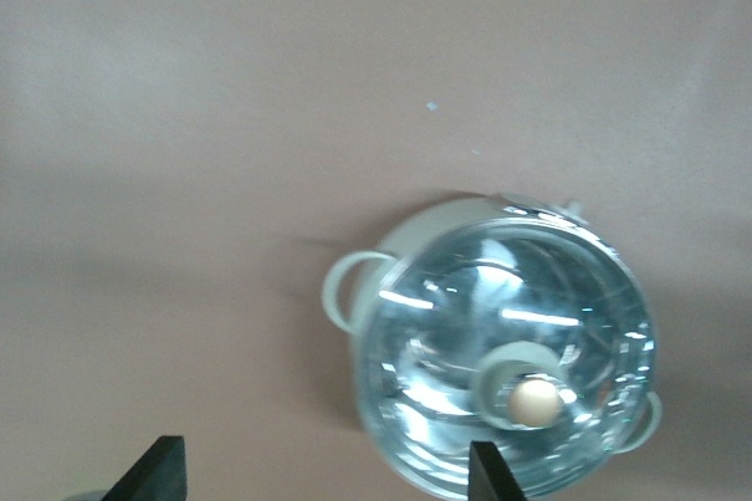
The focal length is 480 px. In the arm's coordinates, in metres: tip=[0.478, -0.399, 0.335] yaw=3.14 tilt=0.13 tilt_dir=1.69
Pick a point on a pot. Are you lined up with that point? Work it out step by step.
Pot: pixel (454, 341)
Where the gripper would land: (342, 271)
Error right in the image: about 0.105 m
Error up in the image: about -0.058 m
Image right, in the arm's axes = (cos(yaw), sin(yaw)) = (cos(3.14), sin(3.14)) = (-1.000, 0.002)
Image up, in the arm's axes = (-sin(yaw), cos(yaw)) = (-0.002, -1.000)
Move = error right * image right + error up * image up = 0.105 * (-1.000, 0.002) + (-0.058) * (-0.002, -1.000) = (-0.105, 0.058) m
Goal = tip + move = (0.478, -0.399) + (-0.105, 0.058) = (0.373, -0.341) m
Length of the move = sqrt((-0.105)^2 + 0.058^2) = 0.120 m
Lined up (within 0.02 m)? 0.120 >= 0.02, so no
